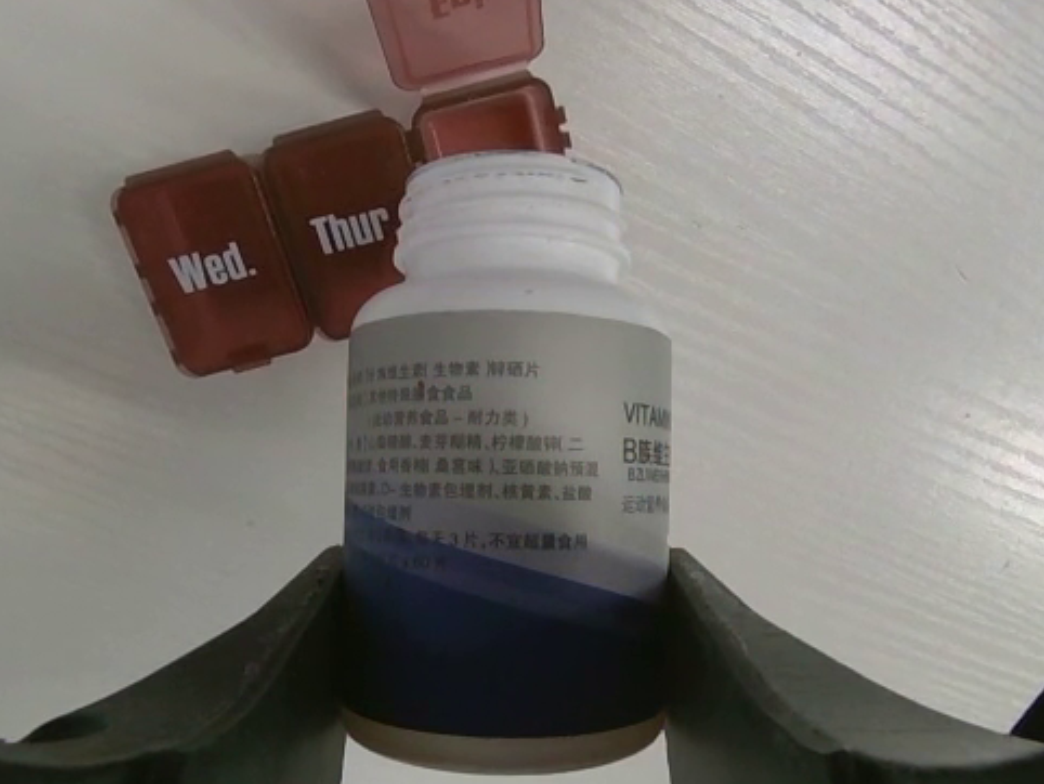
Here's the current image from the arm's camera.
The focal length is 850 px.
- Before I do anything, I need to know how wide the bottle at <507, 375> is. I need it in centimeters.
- My estimate is 4.7 cm.
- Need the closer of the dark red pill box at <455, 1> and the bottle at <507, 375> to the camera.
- That's the bottle.
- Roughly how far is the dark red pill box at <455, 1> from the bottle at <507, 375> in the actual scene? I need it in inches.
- Close to 2.7 in.
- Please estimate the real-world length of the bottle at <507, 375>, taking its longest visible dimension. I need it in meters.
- Maybe 0.084 m.
